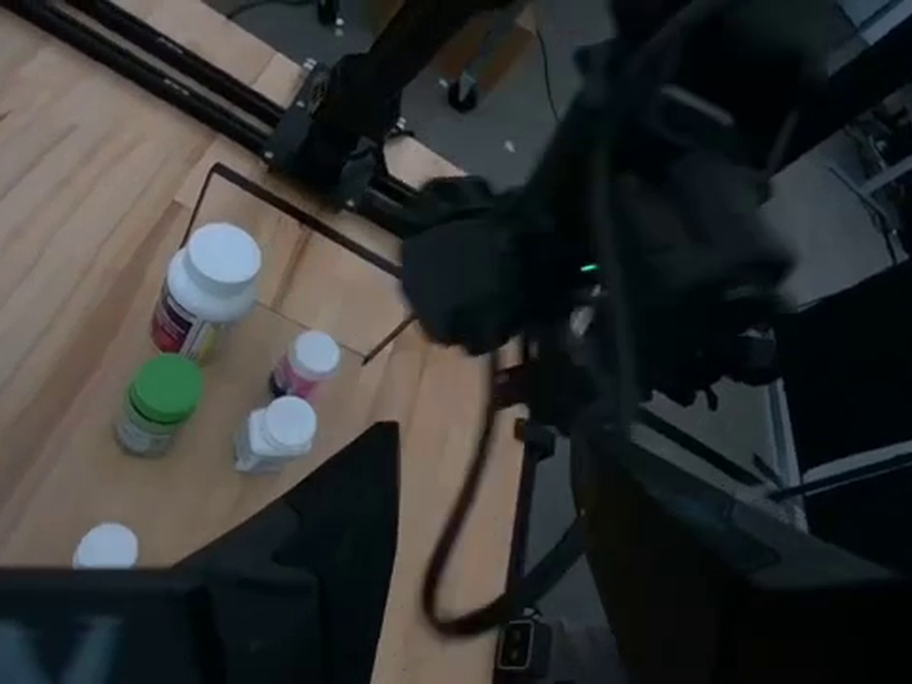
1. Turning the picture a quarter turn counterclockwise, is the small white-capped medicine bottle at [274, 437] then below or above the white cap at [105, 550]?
above
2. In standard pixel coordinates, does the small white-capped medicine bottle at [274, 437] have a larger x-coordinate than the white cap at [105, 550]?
yes
